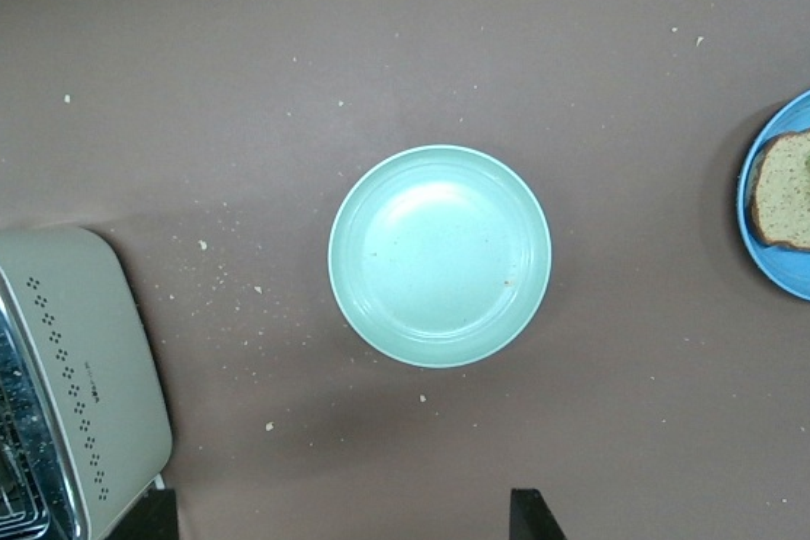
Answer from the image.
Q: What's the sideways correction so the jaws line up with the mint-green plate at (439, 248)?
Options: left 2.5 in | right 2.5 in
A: right 2.5 in
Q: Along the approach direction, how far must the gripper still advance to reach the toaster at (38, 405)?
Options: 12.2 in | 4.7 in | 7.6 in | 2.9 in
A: 7.6 in
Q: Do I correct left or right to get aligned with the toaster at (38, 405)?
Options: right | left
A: left
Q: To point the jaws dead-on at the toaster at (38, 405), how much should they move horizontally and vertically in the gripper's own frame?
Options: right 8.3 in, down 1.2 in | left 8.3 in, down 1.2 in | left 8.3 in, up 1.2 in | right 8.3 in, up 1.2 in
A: left 8.3 in, down 1.2 in
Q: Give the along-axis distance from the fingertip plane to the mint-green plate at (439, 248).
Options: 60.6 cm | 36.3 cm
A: 36.3 cm
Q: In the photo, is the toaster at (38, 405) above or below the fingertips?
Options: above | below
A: above
